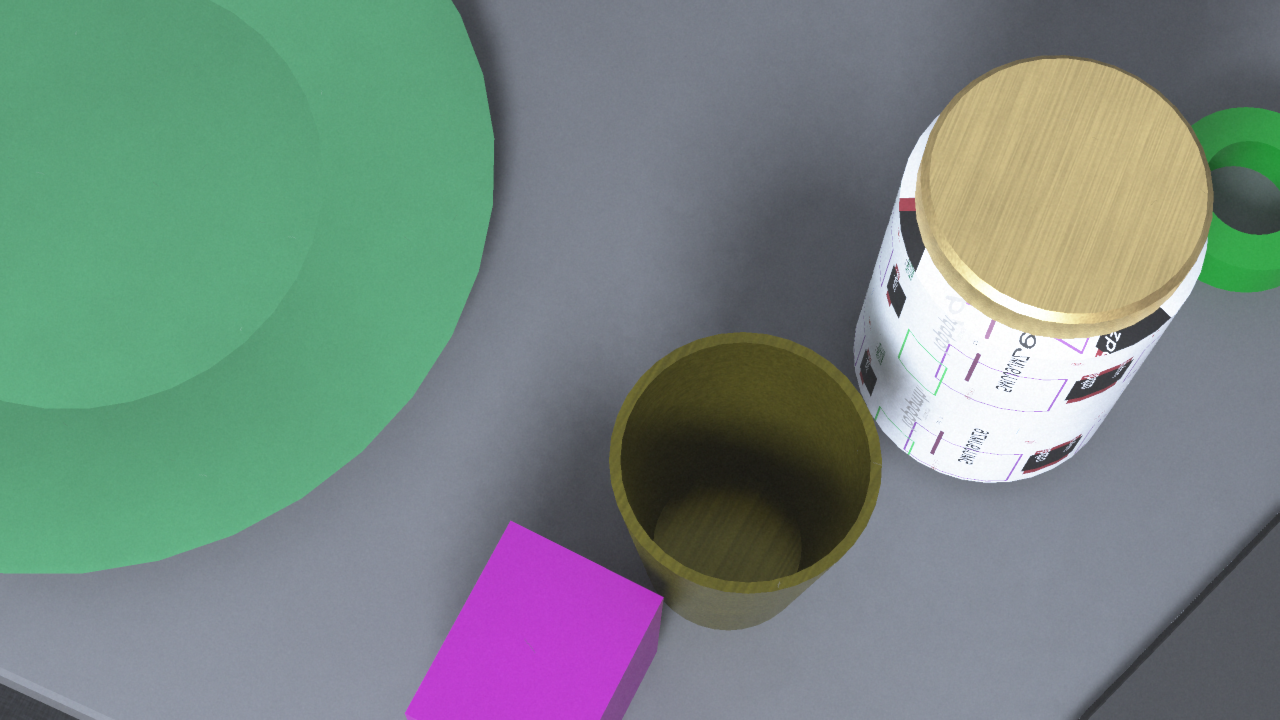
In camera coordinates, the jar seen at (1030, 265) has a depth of 57.0 centimeters.
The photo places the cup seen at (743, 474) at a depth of 68.7 centimeters.
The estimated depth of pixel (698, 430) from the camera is 65.6 centimeters.
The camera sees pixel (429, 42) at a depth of 72.4 centimeters.
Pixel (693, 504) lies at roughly 68.5 centimeters from the camera.
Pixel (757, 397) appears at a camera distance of 63.9 centimeters.
